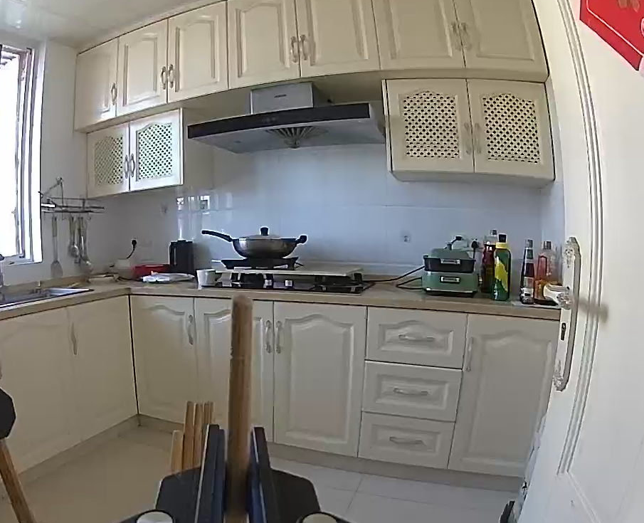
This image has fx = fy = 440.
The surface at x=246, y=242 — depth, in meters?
2.088 m
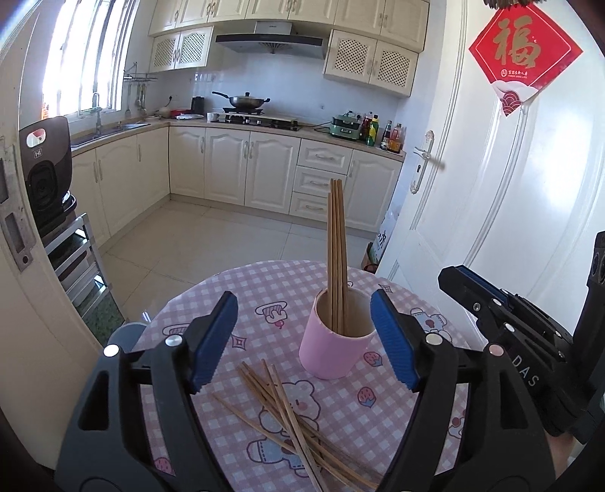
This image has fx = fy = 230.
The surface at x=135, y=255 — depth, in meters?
1.294 m
